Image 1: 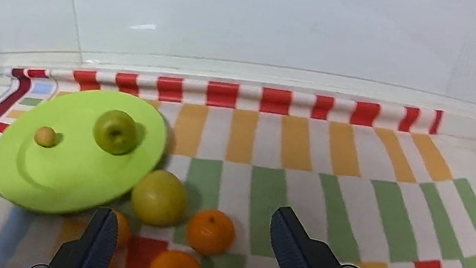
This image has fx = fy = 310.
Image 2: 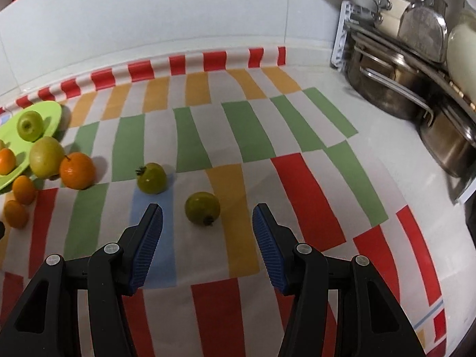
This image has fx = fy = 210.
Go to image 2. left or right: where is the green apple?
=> left
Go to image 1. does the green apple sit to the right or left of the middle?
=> left
